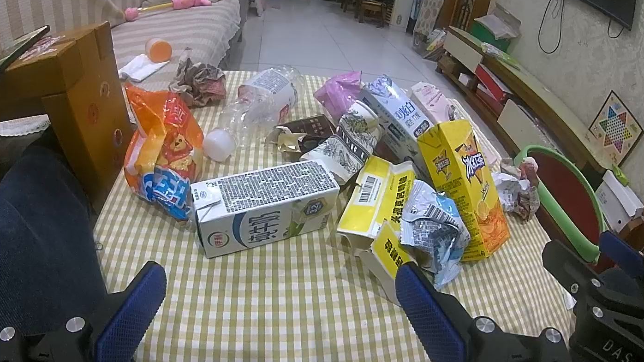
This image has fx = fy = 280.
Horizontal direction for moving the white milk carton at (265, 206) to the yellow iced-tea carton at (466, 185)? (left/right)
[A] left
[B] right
[B] right
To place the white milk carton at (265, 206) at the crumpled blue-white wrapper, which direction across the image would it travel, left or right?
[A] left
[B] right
[B] right
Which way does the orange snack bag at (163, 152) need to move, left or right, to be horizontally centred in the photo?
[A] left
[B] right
[B] right
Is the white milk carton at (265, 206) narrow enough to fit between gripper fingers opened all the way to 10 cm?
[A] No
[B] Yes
[B] Yes
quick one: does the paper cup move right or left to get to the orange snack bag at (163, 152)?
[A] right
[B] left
[B] left
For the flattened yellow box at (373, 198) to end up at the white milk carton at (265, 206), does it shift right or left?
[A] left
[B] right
[A] left
